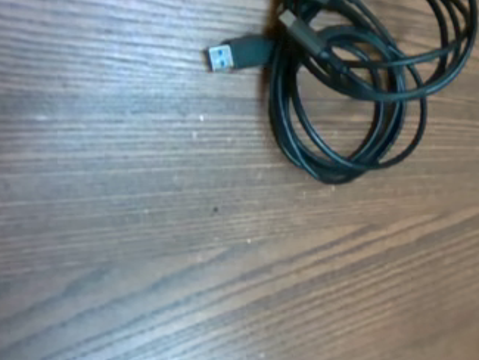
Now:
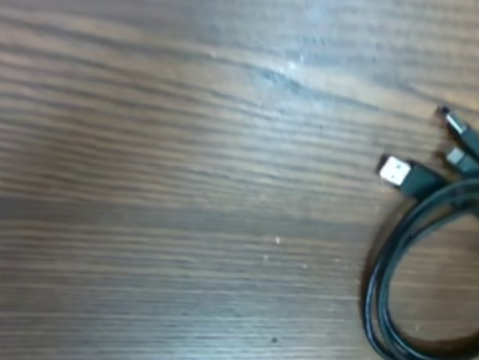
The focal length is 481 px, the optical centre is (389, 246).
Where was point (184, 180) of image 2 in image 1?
[109, 68]
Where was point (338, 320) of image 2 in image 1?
[266, 187]
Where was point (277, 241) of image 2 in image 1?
[201, 118]
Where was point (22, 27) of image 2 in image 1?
out of view
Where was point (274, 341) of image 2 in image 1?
[216, 211]
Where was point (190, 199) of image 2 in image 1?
[117, 86]
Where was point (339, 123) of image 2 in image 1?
[233, 9]
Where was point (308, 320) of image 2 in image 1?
[241, 189]
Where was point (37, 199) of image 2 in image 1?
out of view
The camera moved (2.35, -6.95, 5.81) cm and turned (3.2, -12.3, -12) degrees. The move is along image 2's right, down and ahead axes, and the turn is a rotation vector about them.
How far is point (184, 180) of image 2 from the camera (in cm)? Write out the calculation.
Same point in image 1: (109, 68)
Lens distortion: small
Corrected for the turn = (109, 68) rotated by (-3.2, 12.3, 12) degrees = (272, 73)
Parallax in y = 73 - 180 = -107 px
Pixels from centre = 73 - 246 = -173 px
Depth = (focal length * move down - pixels from centre * move ahead) / parallax = (481 * (-6.95) - (-173) * 5.81) / (-107) = (-3342.95 - (-1005.13)) / (-107) = -2337.82 / (-107) = 21.8 cm
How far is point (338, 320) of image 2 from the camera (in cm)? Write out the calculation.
Same point in image 1: (266, 187)
Lens distortion: small
Corrected for the turn = (266, 187) rotated by (-3.2, 12.3, 12) degrees = (383, 202)
Parallax in y = 202 - 320 = -118 px
Pixels from centre = 202 - 246 = -44 px
Depth = (focal length * move down - pixels from centre * move ahead) / parallax = (481 * (-6.95) - (-44) * 5.81) / (-118) = (-3342.95 - (-255.64)) / (-118) = -3087.31 / (-118) = 26.2 cm
